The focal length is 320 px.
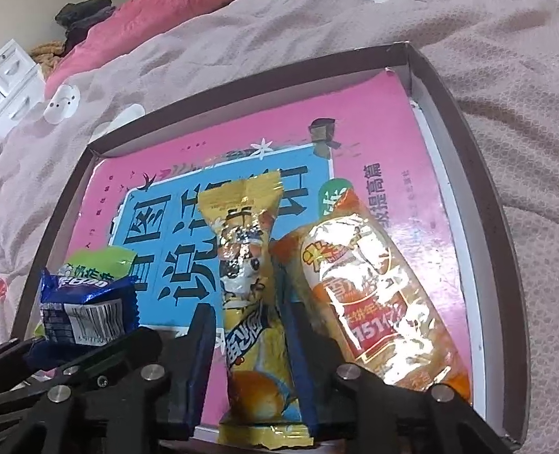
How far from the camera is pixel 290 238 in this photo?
0.14 meters

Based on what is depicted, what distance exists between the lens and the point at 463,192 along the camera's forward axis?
13.2cm

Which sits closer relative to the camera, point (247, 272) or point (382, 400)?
point (382, 400)

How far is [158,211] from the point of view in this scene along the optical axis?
213 millimetres

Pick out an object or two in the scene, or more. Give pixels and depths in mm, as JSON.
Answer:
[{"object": "orange sausage packet", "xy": [374, 298], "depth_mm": 107}, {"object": "long yellow snack packet", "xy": [244, 231], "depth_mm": 119}]

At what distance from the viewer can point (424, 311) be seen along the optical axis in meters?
0.10

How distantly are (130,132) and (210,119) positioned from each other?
0.08m

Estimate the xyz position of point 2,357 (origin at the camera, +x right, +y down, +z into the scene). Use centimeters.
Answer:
(-14.3, 6.9, 10.5)

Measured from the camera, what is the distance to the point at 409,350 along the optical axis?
0.09 meters

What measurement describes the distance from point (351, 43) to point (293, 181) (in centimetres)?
14.1

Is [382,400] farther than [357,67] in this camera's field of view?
No

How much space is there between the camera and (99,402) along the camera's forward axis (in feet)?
0.20

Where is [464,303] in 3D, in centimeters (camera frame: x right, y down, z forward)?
(7.9, 3.2, 11.4)

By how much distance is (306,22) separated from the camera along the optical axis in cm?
27.0

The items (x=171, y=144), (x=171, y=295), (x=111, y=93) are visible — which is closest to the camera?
(x=171, y=295)

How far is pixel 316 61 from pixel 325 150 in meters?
0.07

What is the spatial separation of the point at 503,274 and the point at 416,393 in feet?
0.20

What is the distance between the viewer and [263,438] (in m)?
0.10
